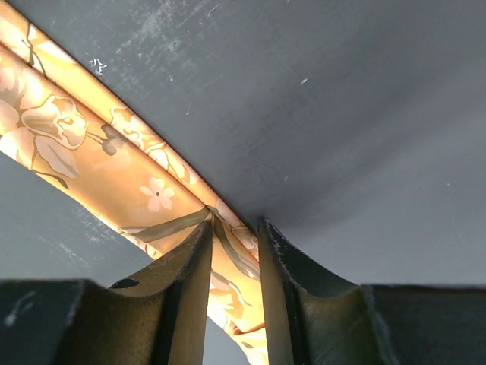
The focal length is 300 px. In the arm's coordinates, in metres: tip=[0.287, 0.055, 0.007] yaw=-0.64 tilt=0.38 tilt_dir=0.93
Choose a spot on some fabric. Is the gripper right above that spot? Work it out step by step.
Fabric: at (66, 128)
Spot straight below the gripper: (235, 225)
Gap right in the image ≈ -0.070 m
Gap up in the image ≈ 0.050 m
Image right, in the arm's axes = (cos(yaw), sin(yaw)) = (cos(-0.64), sin(-0.64)) = (0.802, -0.597)
Image up, in the arm's axes = (-sin(yaw), cos(yaw)) = (0.597, 0.802)
Move = gap right × image right + gap up × image up = -0.070 × (0.802, -0.597) + 0.050 × (0.597, 0.802) = (-0.026, 0.082) m
Goal = tip + move = (0.287, 0.055) + (-0.026, 0.082) = (0.261, 0.137) m
Distance to move = √((-0.026)² + 0.082²) = 0.086 m
Lined up (within 0.02 m)? 0.086 ≥ 0.02, so no
